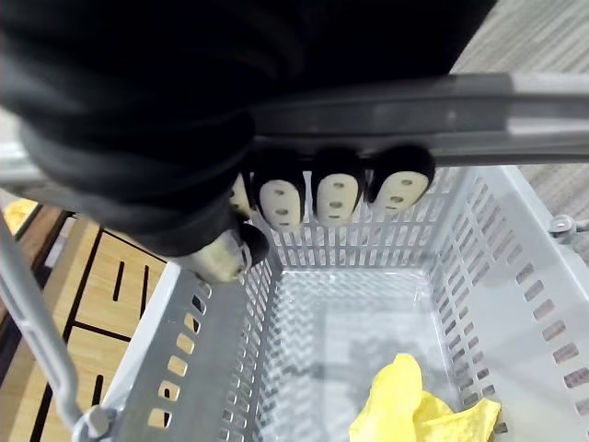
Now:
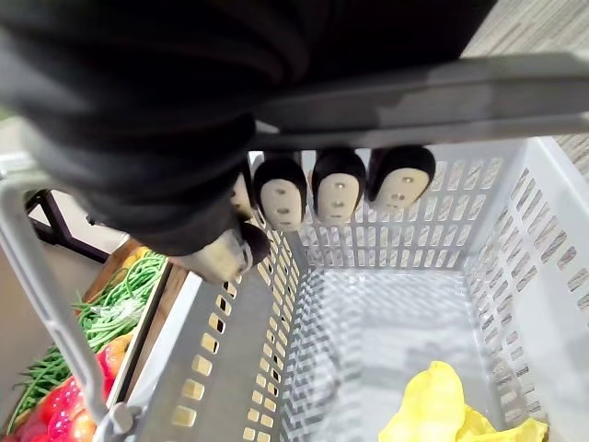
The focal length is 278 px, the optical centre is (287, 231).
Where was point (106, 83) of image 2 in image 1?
on the gripper
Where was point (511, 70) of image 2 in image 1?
moved
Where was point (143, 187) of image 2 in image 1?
on the gripper
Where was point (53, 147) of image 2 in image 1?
on the gripper
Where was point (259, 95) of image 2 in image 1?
on the gripper
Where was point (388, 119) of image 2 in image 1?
on the gripper
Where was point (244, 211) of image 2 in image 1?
on the gripper
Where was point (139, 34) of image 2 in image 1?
on the gripper
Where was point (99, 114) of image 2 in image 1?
on the gripper
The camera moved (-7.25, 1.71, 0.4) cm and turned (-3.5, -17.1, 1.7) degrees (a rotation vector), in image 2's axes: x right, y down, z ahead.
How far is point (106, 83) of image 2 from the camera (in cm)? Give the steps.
In image 1: it moves with the camera, so can't triangulate
Estimated depth ~ 4.2 cm
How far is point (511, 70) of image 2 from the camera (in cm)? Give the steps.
In image 1: it moved, so can't triangulate
Estimated depth ~ 6.3 cm
